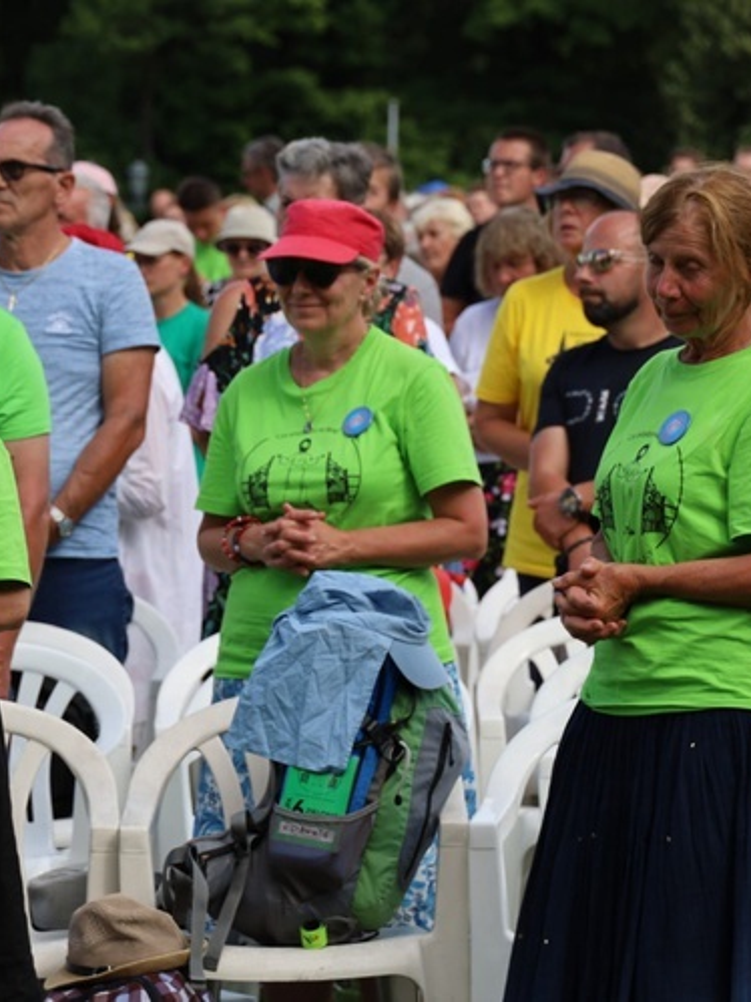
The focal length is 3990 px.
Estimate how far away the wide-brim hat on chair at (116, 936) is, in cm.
766.6
